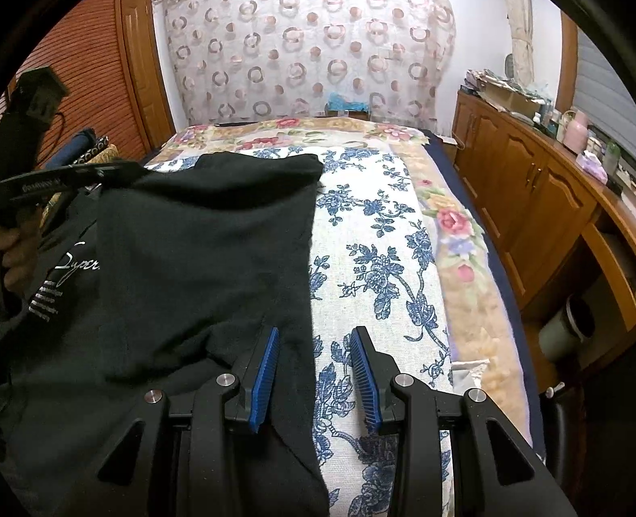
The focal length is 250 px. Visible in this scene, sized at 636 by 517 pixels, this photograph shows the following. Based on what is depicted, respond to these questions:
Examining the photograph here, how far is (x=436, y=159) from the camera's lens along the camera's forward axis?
845 millimetres

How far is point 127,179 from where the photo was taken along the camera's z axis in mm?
142

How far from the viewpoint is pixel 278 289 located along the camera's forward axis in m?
0.14

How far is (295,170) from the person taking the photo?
0.645ft

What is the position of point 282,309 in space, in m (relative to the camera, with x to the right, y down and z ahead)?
(-0.018, 0.026, 0.128)

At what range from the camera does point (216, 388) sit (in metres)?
0.07

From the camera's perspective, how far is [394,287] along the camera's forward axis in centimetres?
13.8

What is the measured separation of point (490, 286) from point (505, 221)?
814 millimetres

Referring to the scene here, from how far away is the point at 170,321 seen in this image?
0.12m

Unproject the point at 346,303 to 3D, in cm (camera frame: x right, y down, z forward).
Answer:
(1.5, 2.4, 13.5)

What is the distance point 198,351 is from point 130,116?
138.6 cm

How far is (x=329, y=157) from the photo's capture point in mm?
244

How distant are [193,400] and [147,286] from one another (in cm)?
9.2

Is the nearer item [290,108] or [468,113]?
[468,113]

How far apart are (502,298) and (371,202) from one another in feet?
1.42

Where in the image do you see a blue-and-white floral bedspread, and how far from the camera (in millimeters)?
[381, 253], 156 millimeters

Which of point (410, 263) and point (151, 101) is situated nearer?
point (410, 263)
